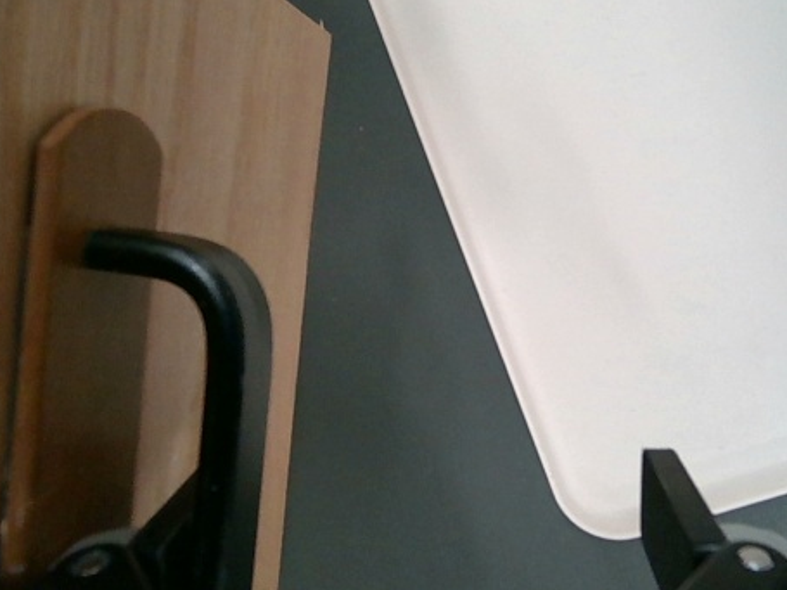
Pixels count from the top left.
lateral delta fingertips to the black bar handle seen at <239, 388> 3 cm left
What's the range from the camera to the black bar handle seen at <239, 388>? About 11 cm
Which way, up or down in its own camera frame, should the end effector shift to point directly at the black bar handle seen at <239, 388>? Up
